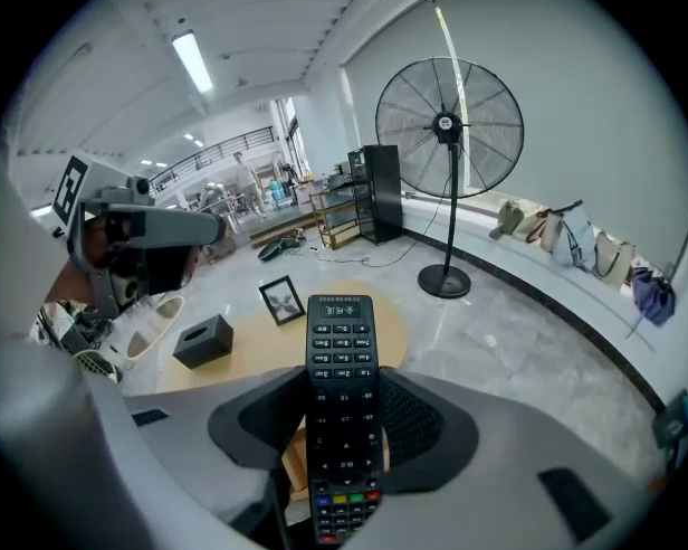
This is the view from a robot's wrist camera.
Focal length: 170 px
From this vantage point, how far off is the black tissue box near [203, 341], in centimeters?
It's roughly 44.3 cm from the lens.
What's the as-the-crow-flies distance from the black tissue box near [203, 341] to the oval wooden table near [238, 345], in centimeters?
roughly 12.4 cm
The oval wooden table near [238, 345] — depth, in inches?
Roughly 20.6 in from the viewpoint.
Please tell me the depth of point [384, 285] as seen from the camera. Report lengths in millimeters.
About 1365 mm from the camera.
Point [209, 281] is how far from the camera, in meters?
It's 2.251 m away.
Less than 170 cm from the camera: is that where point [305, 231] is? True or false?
False
